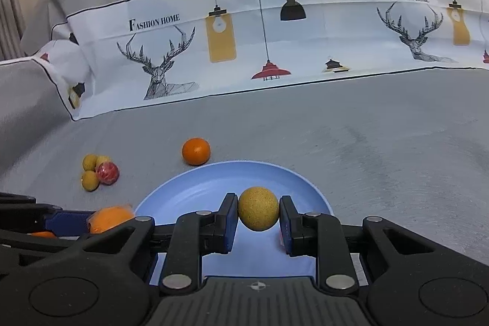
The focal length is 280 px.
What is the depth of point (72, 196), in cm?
32.1
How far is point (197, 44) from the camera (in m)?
0.60
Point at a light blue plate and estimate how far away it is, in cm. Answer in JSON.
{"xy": [258, 254], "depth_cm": 23.0}
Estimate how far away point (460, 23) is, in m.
0.54
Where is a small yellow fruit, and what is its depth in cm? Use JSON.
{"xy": [90, 181], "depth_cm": 32.5}
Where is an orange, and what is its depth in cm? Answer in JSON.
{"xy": [197, 149], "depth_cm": 35.6}
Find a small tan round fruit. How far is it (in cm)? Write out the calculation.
Location: (258, 204)
Edges: (258, 186), (258, 231)
Apparent size = 231 - 186 = 45 px
True size ≈ 2.3 cm
Distance = focal length × true size / apparent size = 280 × 2.3 / 45 = 14.3 cm
